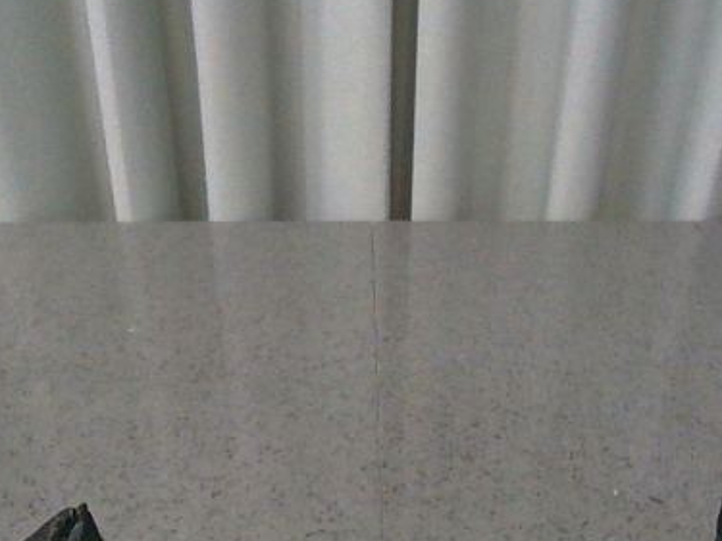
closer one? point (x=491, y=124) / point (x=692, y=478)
Point (x=692, y=478).

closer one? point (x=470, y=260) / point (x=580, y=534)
Point (x=580, y=534).

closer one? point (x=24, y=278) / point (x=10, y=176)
Point (x=24, y=278).

